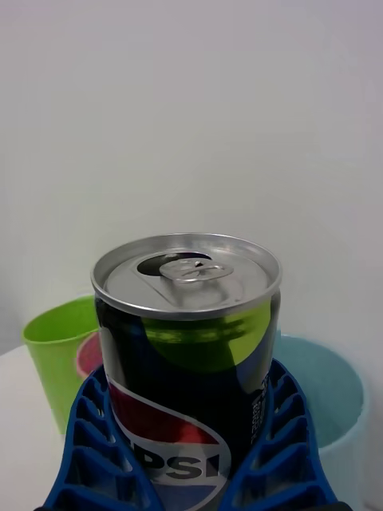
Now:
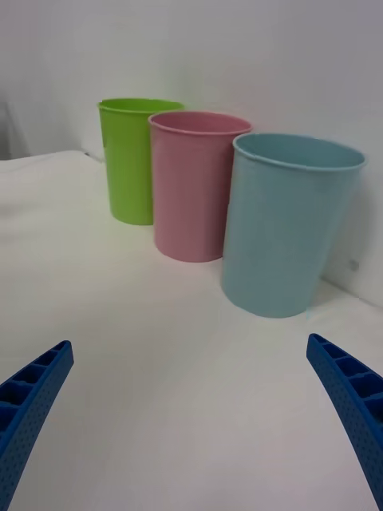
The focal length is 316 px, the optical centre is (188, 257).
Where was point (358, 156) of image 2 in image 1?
[345, 366]
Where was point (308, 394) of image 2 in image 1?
out of view
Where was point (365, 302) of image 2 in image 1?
out of view
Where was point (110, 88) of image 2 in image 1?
[51, 283]
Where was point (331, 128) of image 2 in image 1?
[296, 319]
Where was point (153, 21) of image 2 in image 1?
[77, 224]
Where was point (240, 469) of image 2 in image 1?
out of view
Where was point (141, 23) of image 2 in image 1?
[66, 227]
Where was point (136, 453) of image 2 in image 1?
out of view
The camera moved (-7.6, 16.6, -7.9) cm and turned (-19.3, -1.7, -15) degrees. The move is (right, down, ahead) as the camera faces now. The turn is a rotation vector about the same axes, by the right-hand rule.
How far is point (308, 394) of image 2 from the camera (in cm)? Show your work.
In image 1: out of view, so can't triangulate
Depth ≈ 35.3 cm
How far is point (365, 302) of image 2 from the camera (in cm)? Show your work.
In image 1: out of view, so can't triangulate
Depth ≈ 49.2 cm
